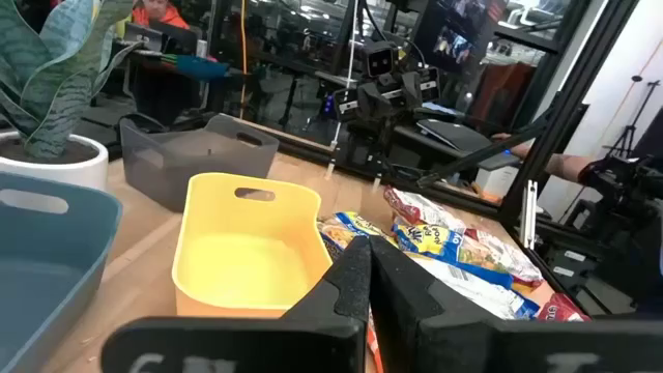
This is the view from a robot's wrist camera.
Query: i need the depth for the packet @ (415, 208)
Report lengths in cm. Roughly is fine.
Result: 49
Query: i need the depth for the bin @ (252, 257)
Report lengths in cm. Roughly is fine.
Result: 38
Query: Is the gripper currently to the right of the bin @ (252, 257), so that it must move left? Return a boolean.
Result: true
Query: Which way must you shift to be aligned with the packet @ (415, 208): left or right?
Result: right
